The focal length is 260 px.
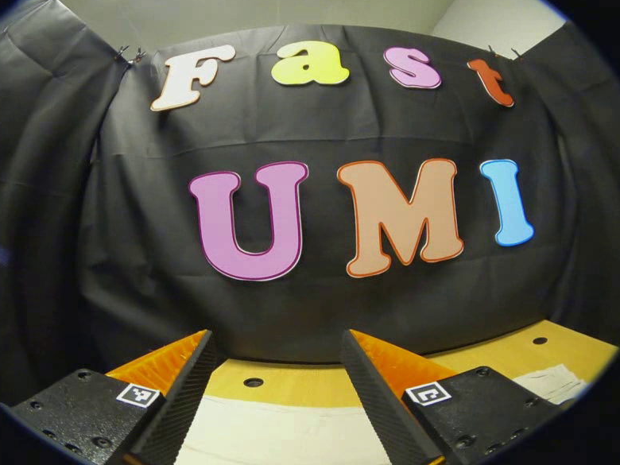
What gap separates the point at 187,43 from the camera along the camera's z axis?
30.12 inches

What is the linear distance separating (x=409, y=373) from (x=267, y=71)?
0.95 m

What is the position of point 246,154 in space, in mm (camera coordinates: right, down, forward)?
(-167, -238, 638)

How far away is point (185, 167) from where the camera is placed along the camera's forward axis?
2.096ft

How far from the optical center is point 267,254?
1.970 ft

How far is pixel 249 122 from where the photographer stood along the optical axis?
2.175 feet

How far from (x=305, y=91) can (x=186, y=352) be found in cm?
81.5

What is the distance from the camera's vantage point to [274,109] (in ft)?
2.20

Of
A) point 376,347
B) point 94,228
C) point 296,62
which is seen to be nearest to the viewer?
point 376,347

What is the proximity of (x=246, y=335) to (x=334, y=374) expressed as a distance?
0.28m

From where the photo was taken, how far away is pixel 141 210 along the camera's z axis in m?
0.62

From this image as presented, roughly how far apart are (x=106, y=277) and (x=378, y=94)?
1086 millimetres

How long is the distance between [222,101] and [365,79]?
484mm

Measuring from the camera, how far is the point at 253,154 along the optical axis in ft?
2.09

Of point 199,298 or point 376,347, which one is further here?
point 199,298

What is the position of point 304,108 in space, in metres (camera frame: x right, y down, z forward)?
(-0.006, -0.415, 0.671)

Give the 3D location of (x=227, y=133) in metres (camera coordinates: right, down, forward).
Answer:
(-0.233, -0.327, 0.657)

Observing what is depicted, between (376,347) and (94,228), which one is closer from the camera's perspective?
(376,347)

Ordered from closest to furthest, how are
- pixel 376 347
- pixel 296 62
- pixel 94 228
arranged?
pixel 376 347 → pixel 94 228 → pixel 296 62

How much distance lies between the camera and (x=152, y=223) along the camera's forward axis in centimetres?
61.9

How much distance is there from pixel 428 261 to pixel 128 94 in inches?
50.25

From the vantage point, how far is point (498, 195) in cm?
62.9
